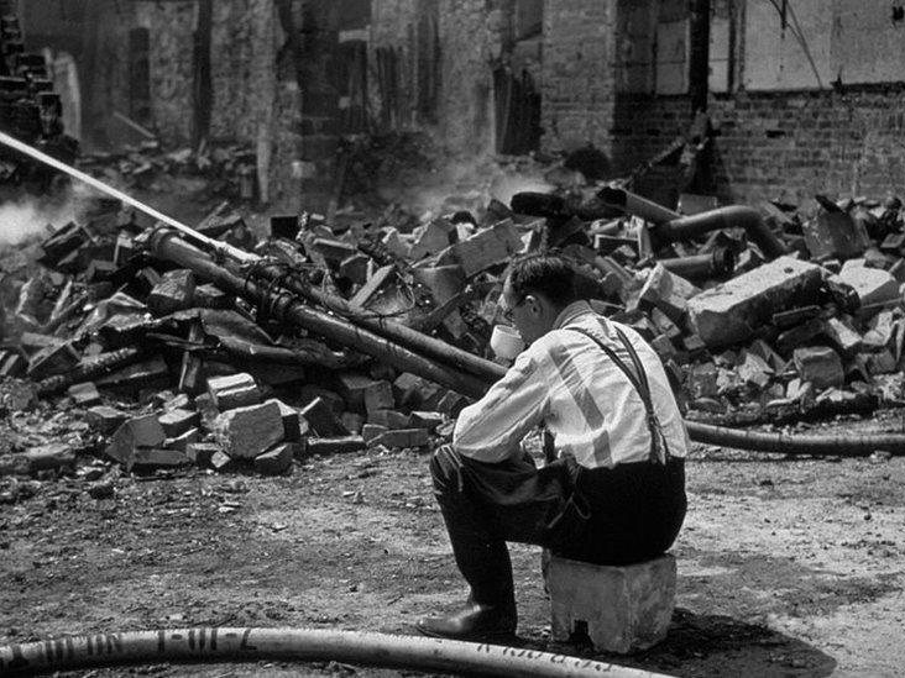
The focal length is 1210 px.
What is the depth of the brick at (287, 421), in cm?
746.5
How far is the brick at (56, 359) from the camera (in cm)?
834.4
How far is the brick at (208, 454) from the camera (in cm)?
725.8
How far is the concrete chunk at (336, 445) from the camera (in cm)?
765.2
